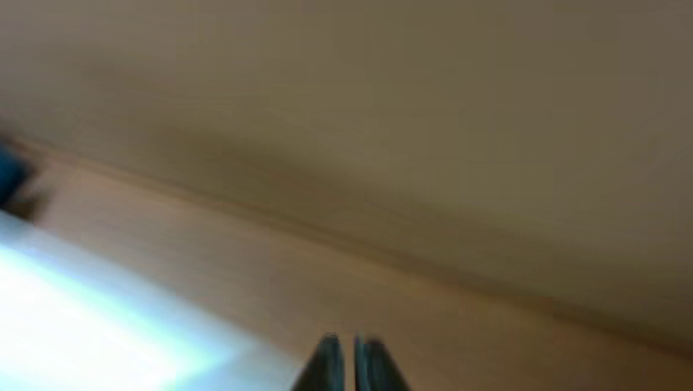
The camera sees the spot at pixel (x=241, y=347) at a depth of 54.5 cm.
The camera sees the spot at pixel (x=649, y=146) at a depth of 33.0 cm.
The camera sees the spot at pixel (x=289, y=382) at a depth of 52.0 cm.
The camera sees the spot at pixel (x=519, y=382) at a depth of 51.7 cm.
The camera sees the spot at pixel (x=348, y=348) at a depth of 54.3 cm.
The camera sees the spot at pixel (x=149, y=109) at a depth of 52.3 cm.
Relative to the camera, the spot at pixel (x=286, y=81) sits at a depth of 41.1 cm.
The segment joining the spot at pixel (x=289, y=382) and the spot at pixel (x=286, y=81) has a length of 31.8 cm.
